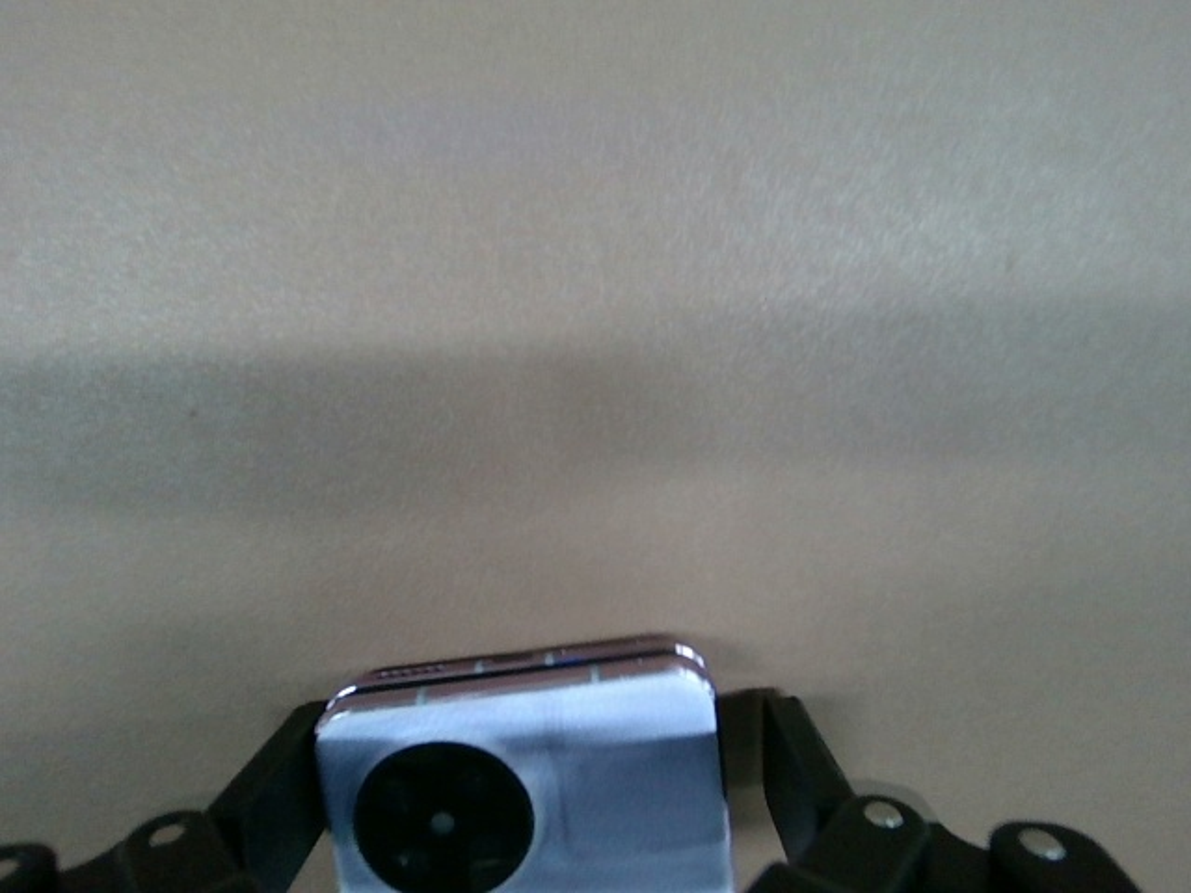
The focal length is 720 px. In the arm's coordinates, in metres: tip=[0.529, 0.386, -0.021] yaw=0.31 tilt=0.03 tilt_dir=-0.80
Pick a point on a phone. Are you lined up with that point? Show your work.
Phone: at (521, 782)
Where the gripper would land: (552, 711)
Offset right in the picture: about -0.004 m
Offset up in the picture: about 0.007 m, after correcting for the viewing angle (in raw pixels, the point is below the landing spot)
Picture right, in the arm's axes = (cos(yaw), sin(yaw)) = (cos(0.31), sin(0.31)) = (0.952, 0.305)
Picture up, in the arm's axes = (-sin(yaw), cos(yaw)) = (-0.305, 0.952)
Move = offset right * picture right + offset up * picture up = -0.004 * (0.952, 0.305) + 0.007 * (-0.305, 0.952) = (-0.006, 0.005) m
New position = tip + move = (0.529, 0.386) + (-0.006, 0.005) = (0.523, 0.391) m
Distance to move = sqrt((-0.006)^2 + 0.005^2) = 0.008 m
Lined up (within 0.02 m)? 0.008 < 0.02, so yes
